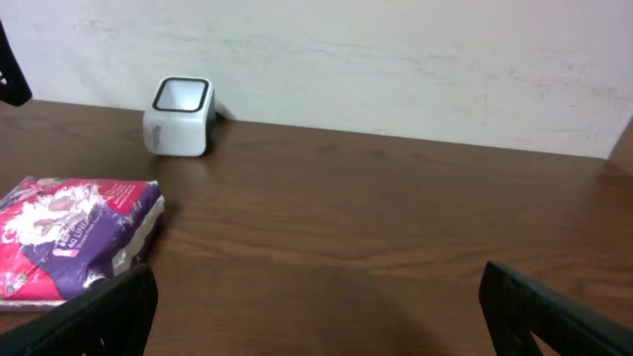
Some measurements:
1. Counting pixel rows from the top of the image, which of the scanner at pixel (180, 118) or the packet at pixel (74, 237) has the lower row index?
the scanner
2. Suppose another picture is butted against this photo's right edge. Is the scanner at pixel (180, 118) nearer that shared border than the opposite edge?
no
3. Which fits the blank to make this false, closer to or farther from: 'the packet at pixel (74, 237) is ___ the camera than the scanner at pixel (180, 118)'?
farther from
